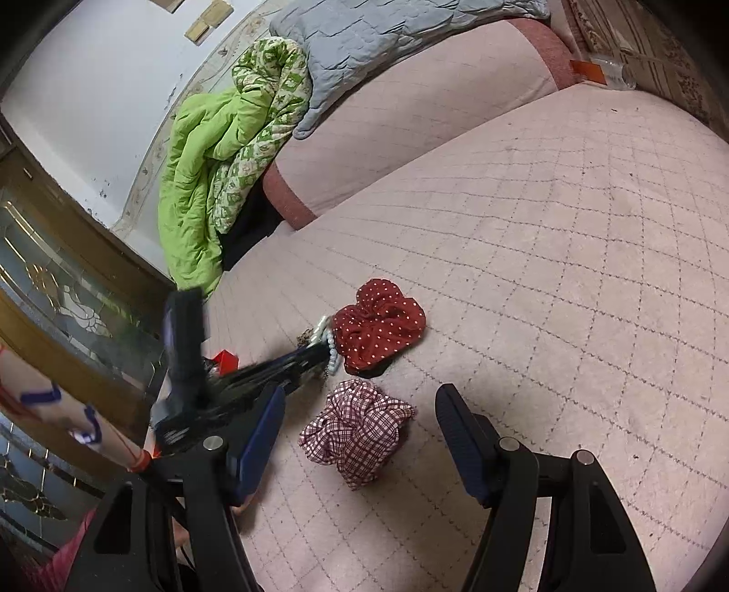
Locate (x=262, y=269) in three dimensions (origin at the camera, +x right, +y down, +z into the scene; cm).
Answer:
(-21.7, -9.9, 59.6)

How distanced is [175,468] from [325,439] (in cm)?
13.5

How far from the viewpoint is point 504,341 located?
17.4cm

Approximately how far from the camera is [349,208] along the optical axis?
491 mm

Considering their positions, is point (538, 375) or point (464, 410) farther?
point (538, 375)

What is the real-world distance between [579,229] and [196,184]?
843 mm

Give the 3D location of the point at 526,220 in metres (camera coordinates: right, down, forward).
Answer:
(0.153, -0.086, 0.214)

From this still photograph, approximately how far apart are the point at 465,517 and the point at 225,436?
0.14 meters

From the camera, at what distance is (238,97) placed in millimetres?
516

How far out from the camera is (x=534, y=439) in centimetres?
12.5

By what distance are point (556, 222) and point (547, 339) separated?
4.52 inches

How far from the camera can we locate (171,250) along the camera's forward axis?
71.2 cm

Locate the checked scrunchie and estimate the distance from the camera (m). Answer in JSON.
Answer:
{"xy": [356, 432], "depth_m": 0.175}

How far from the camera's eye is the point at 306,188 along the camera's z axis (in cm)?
55.8

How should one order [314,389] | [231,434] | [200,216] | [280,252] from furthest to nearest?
[200,216], [280,252], [314,389], [231,434]

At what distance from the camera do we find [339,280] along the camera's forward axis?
1.169 feet

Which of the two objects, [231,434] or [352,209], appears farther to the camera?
[352,209]

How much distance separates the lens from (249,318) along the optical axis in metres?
0.48
